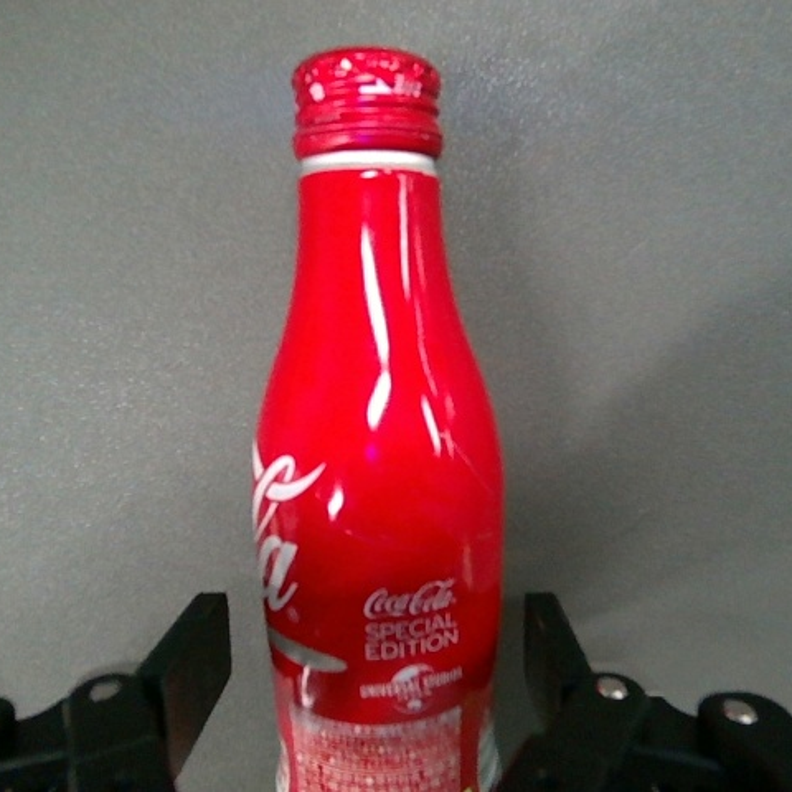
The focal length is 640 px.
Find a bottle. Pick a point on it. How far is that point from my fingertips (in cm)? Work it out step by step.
Where the fingertips would meet: at (368, 615), depth ≈ 15.5 cm
Bottle: at (377, 449), depth ≈ 10.9 cm
Forward = object depth - fingertip depth = 10.9 - 15.5 = -4.6 cm
Right of the fingertips ≈ 0.4 cm
Down from the fingertips ≈ -4.4 cm
Distance = √(forward² + right² + down²) = √((-4.6)² + 0.4² + (-4.4)²) = 6.4 cm
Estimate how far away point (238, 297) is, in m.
0.155
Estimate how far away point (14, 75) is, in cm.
14.8
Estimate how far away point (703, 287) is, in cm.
14.8
